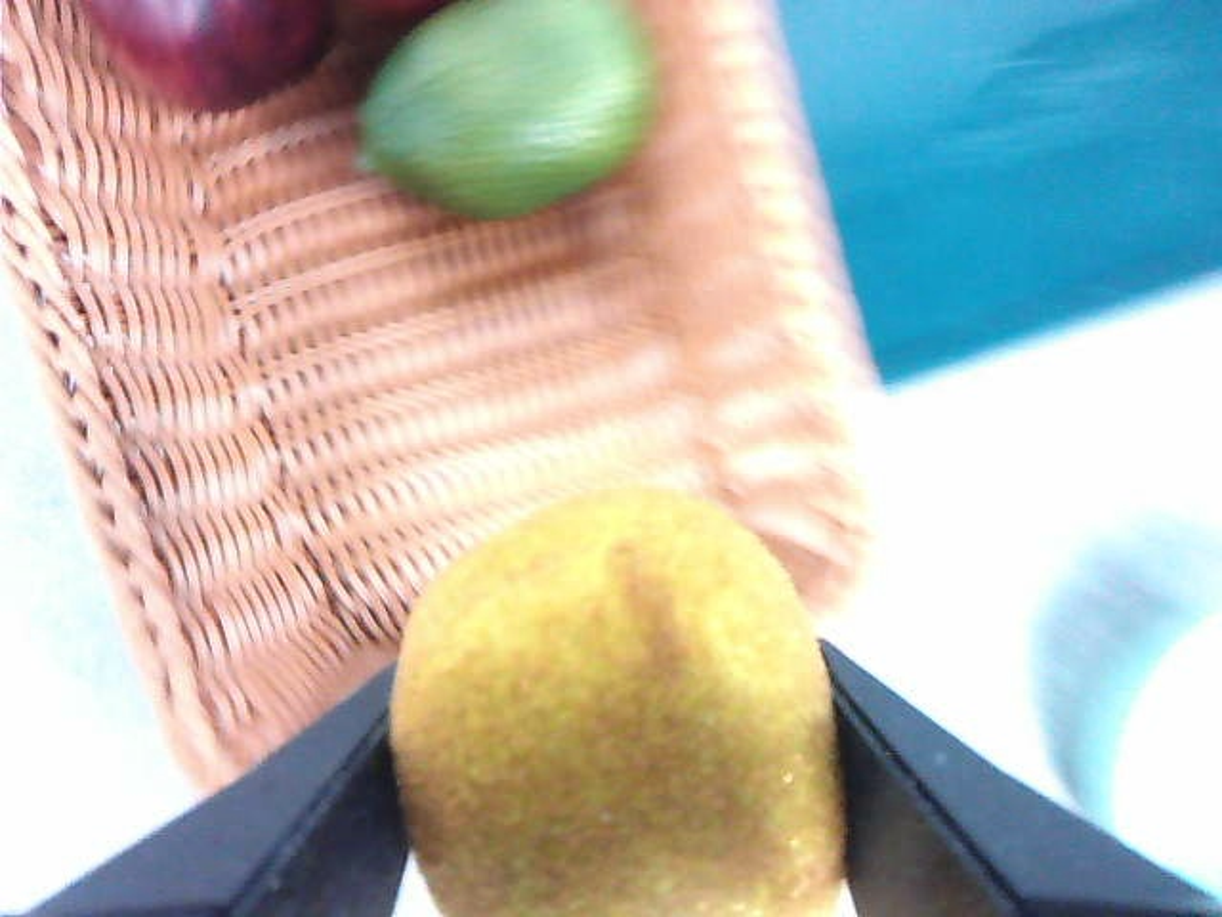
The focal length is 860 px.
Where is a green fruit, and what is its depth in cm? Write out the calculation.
Location: (510, 104)
Opposite edges: (363, 108), (652, 108)
Span in pixels = 652 - 363 = 289 px
Real span ≈ 8.1 cm
Depth = focal length × real span / span in pixels = 860 × 8.1 / 289 = 24.1 cm
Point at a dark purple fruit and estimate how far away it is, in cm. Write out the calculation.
Location: (214, 56)
Opposite edges: (115, 55), (321, 55)
Span in pixels = 321 - 115 = 206 px
Real span ≈ 5.5 cm
Depth = focal length × real span / span in pixels = 860 × 5.5 / 206 = 23.0 cm
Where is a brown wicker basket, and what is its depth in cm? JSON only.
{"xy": [319, 381], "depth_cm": 27.5}
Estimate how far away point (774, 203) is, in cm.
23.6
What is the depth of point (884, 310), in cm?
30.5
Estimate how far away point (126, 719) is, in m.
0.275
